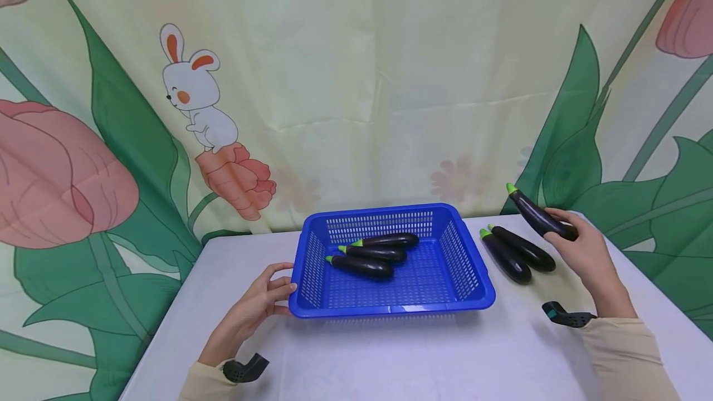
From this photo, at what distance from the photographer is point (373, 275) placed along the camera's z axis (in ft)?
1.907

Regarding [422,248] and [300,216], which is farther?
[300,216]

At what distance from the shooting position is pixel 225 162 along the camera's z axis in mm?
586

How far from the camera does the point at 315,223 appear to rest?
2.006 feet

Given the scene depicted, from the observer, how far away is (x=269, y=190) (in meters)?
0.679

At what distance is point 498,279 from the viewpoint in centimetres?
54.7

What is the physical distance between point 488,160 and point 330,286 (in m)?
0.486

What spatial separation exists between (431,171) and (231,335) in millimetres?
539

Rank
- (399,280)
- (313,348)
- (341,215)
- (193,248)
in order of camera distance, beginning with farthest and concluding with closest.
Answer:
(193,248), (341,215), (399,280), (313,348)

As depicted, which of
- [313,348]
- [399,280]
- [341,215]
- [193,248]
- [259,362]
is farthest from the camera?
[193,248]

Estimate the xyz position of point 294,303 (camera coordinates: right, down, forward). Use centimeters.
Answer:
(-10.2, 19.6, 45.0)

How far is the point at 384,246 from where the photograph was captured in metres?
0.625

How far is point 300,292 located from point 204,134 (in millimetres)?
406

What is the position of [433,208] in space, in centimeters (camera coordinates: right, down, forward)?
(18.7, 1.9, 60.3)

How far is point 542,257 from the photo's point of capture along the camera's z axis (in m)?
0.546

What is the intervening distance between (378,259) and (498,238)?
11.26 inches

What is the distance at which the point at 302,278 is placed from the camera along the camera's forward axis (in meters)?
0.502

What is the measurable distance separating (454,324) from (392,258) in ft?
0.608

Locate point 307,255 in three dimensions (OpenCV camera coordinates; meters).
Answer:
(-0.098, 0.128, 0.553)

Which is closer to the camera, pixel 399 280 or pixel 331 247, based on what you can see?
pixel 399 280

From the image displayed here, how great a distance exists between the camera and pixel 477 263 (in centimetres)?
46.5

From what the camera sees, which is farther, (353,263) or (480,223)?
(480,223)

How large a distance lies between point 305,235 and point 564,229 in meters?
0.497
